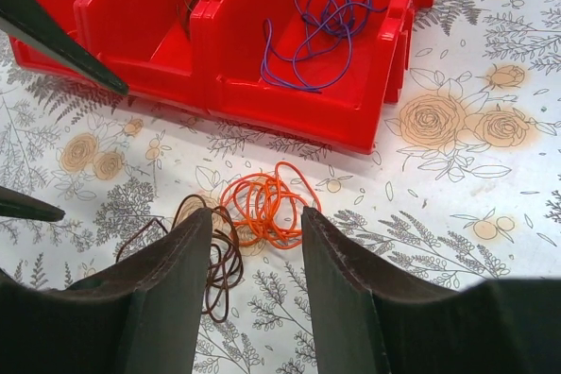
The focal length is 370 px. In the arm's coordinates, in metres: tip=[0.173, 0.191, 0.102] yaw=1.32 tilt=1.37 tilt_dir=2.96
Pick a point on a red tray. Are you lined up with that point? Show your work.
Red tray: at (114, 8)
Spot straight below the gripper: (304, 267)
Error right in the image ≈ -0.134 m
Error up in the image ≈ 0.205 m
Image right, in the arm's axes = (cos(yaw), sin(yaw)) = (cos(1.32), sin(1.32)) = (0.248, 0.969)
Image up, in the arm's axes = (-sin(yaw), cos(yaw)) = (-0.969, 0.248)
Move = error right · image right + error up · image up = -0.134 · (0.248, 0.969) + 0.205 · (-0.969, 0.248) = (-0.232, -0.079) m
Target = tip + move = (0.173, 0.191) + (-0.232, -0.079) = (-0.059, 0.112) m
Length of the move = √((-0.232)² + (-0.079)²) = 0.245 m
Lined up (within 0.02 m)? 0.245 ≥ 0.02, so no
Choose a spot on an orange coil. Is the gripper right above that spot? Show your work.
Orange coil: at (257, 194)
Spot straight below the gripper: (304, 267)
Error right in the image ≈ -0.029 m
Error up in the image ≈ 0.050 m
Image right, in the arm's axes = (cos(yaw), sin(yaw)) = (cos(1.32), sin(1.32)) = (0.248, 0.969)
Image up, in the arm's axes = (-sin(yaw), cos(yaw)) = (-0.969, 0.248)
Move = error right · image right + error up · image up = -0.029 · (0.248, 0.969) + 0.050 · (-0.969, 0.248) = (-0.056, -0.016) m
Target = tip + move = (0.173, 0.191) + (-0.056, -0.016) = (0.117, 0.175) m
Length of the move = √((-0.056)² + (-0.016)²) = 0.058 m
Lined up (within 0.02 m)? 0.058 ≥ 0.02, so no
